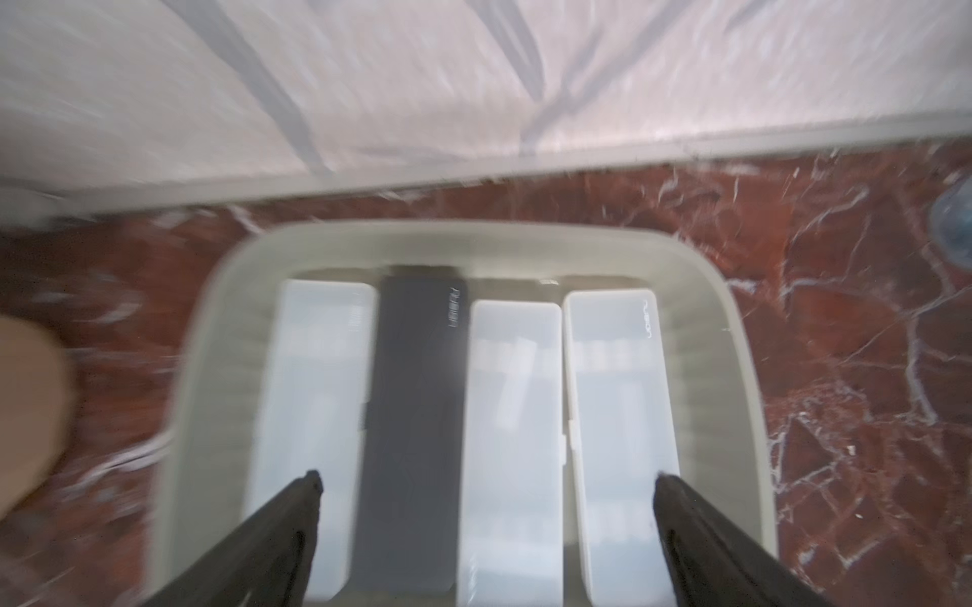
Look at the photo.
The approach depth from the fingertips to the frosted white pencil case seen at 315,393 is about 0.125 meters.
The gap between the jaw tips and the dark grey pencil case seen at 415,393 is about 0.156 meters.
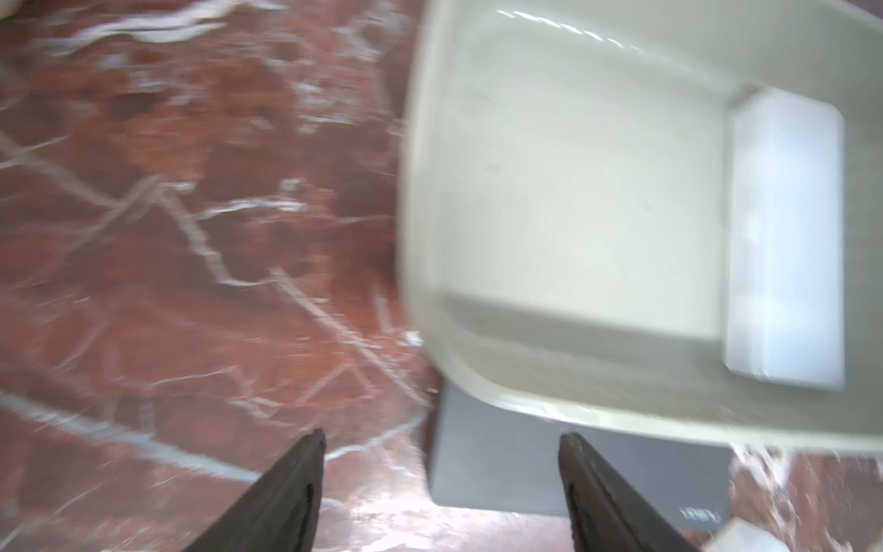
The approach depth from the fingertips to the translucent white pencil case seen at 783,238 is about 0.140 meters.
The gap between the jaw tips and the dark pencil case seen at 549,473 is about 0.117 meters.
